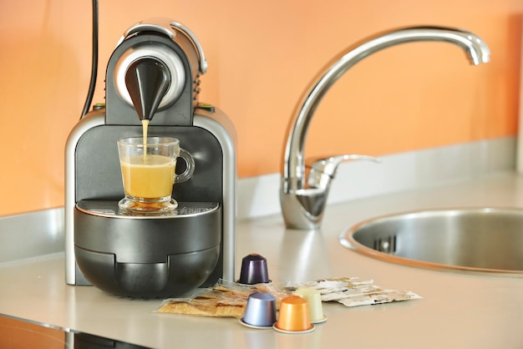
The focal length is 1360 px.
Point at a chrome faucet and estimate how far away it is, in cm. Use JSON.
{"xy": [325, 169], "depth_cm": 158.5}
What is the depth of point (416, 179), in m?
1.95
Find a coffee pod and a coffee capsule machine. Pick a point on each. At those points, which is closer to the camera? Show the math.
Coffee pod: at (294, 316), depth ≈ 113.5 cm
Coffee capsule machine: at (98, 179), depth ≈ 126.4 cm
Compare the depths: 113.5 < 126.4
Answer: coffee pod
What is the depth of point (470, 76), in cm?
206.9
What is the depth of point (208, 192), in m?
1.27
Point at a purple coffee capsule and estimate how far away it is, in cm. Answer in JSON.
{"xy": [254, 270], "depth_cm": 128.2}
